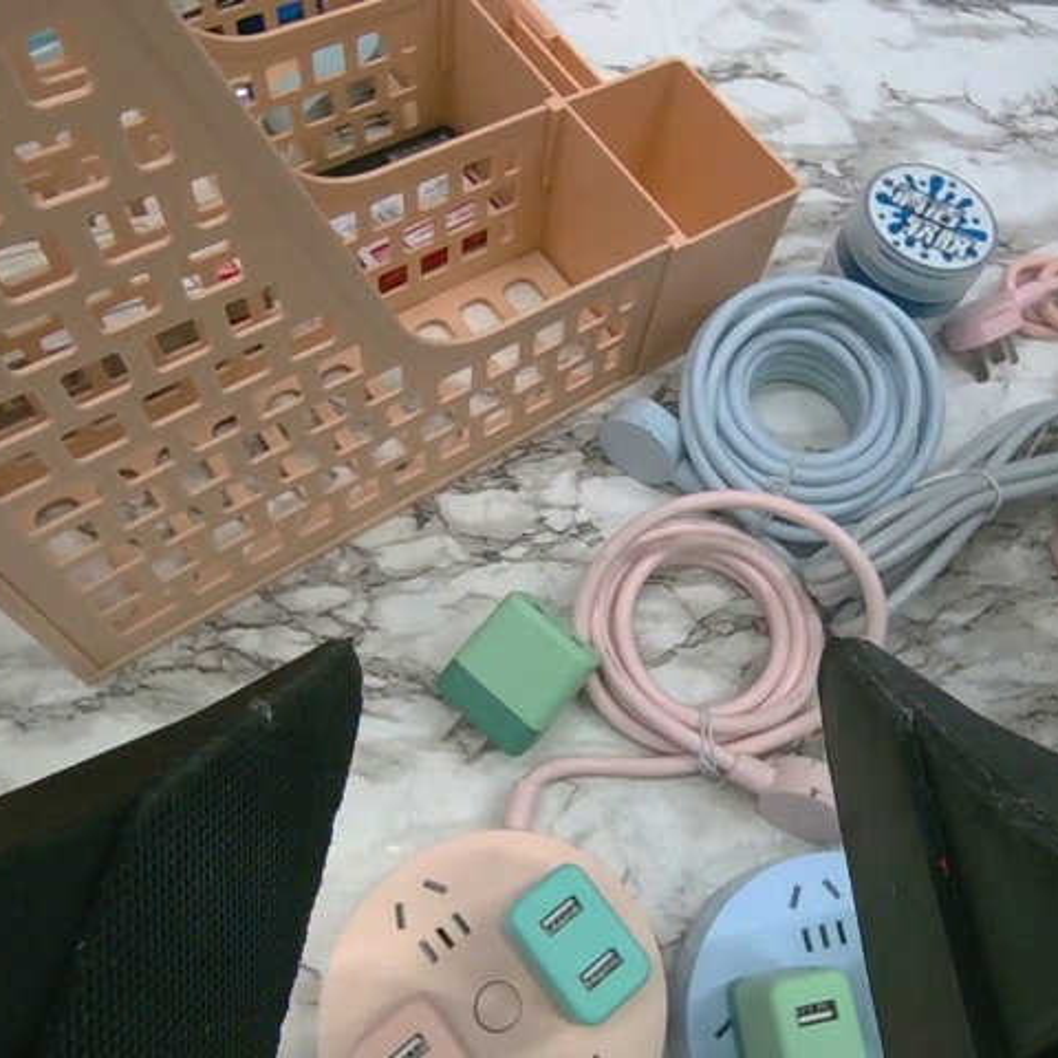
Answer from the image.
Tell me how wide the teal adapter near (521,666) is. Approximately 48 millimetres.
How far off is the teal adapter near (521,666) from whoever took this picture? Approximately 335 millimetres.
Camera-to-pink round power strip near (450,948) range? Approximately 299 millimetres.
